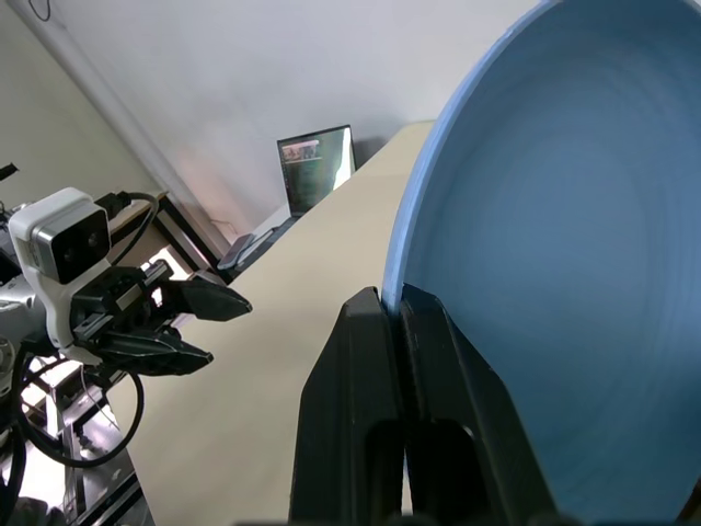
What's the depth to the spot at (657, 58) in millimeters? Roughly is fine. Answer: 136 mm, roughly.
what is the distance from camera to the spot at (317, 178) minus the distance to the spot at (646, 468)
(in millimeters) Roughly is fine. Answer: 863 mm behind.
How far would I have to move to get from the spot at (528, 155) to the spot at (657, 58) in a straight line in millimeters? Roughly is fine. Answer: Approximately 58 mm.
Work out whether the spot at (627, 148) or the spot at (347, 311) is the more distant one. Answer: Probably the spot at (627, 148).
What's the camera's distance to the spot at (528, 155) in millimeters? Roughly is fine. Answer: Around 125 mm.
depth of the spot at (358, 166)
(in millimeters) Roughly is fine. Answer: Around 1024 mm.
